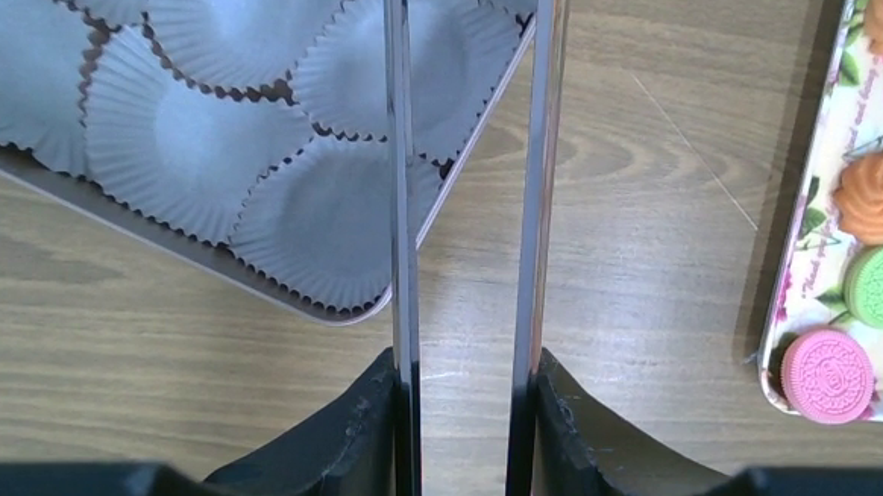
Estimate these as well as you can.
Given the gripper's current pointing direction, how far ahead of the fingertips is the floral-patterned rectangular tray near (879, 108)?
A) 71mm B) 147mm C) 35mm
B

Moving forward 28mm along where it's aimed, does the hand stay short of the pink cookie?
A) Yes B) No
A

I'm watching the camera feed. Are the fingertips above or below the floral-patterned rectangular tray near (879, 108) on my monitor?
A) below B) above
A

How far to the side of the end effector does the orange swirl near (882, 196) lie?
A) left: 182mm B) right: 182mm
B

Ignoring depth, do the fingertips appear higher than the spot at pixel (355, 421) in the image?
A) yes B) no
A

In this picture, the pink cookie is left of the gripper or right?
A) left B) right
B

